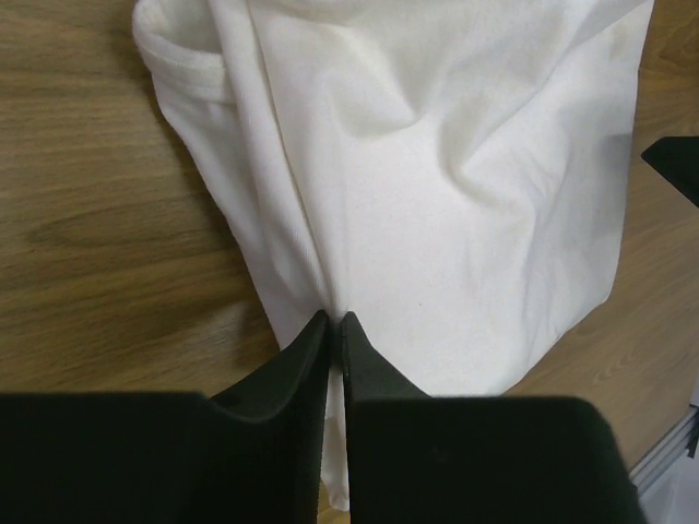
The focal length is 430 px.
Query: Find the distance between pixel x=644, y=330 and the camera. Roughly is fine. Tell me briefly.
Result: Roughly 427 mm.
Query: Please report the distance between the lens and pixel x=662, y=210. Roughly is fine. Tell me briefly.
Result: 374 mm or so.
Query: Which is at a greater distance from the camera, pixel x=553, y=39 or pixel x=672, y=32? Answer in a sentence.
Result: Pixel x=672, y=32 is further.
Query: Distance from camera: which is greater, pixel x=239, y=135 or pixel x=493, y=171? Tell me briefly.
Result: Farther: pixel x=493, y=171
